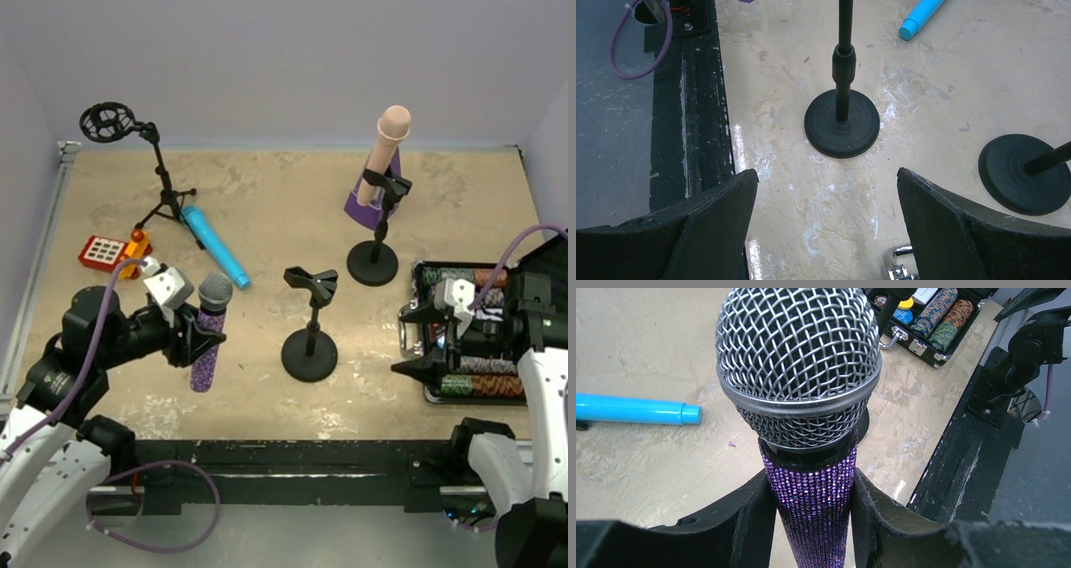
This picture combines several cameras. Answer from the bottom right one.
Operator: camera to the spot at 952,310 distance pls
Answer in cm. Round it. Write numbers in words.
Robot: Fifty-one centimetres
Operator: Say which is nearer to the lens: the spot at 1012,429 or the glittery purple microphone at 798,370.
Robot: The glittery purple microphone at 798,370
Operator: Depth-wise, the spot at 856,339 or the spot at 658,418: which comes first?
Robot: The spot at 856,339
